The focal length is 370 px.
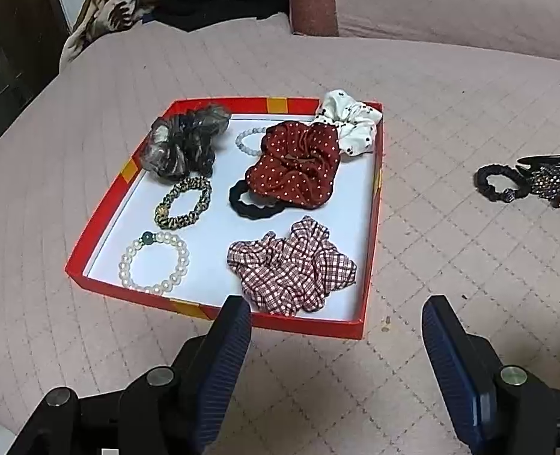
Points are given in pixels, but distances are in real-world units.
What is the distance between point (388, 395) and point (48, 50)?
4.359ft

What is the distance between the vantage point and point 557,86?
420mm

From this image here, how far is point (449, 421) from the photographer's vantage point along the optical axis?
0.663ft

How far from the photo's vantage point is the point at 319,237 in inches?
11.35

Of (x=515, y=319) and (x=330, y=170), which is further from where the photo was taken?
(x=330, y=170)

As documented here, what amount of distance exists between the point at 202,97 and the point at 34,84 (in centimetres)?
87.6

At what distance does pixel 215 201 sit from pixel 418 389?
0.246 m

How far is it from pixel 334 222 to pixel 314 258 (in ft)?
0.214

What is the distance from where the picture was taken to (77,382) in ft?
0.852

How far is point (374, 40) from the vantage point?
1.876ft

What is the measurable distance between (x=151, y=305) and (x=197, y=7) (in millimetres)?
660

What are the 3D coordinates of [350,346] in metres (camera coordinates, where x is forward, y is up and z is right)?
(0.250, -0.085, 0.048)

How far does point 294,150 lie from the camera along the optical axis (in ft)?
1.129

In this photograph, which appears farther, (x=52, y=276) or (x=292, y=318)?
(x=52, y=276)

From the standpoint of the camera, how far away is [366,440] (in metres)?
0.207

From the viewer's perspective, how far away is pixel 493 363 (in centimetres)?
7.4

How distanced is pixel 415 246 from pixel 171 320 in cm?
21.2

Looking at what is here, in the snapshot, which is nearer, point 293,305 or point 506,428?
point 506,428

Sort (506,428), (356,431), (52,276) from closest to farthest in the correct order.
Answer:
(506,428) → (356,431) → (52,276)

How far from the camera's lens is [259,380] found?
0.804 feet

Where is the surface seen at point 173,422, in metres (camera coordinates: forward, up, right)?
(0.071, -0.042, -0.025)

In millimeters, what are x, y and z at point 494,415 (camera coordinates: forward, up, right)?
(61, -41, 43)

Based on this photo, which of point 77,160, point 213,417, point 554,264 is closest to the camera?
point 213,417
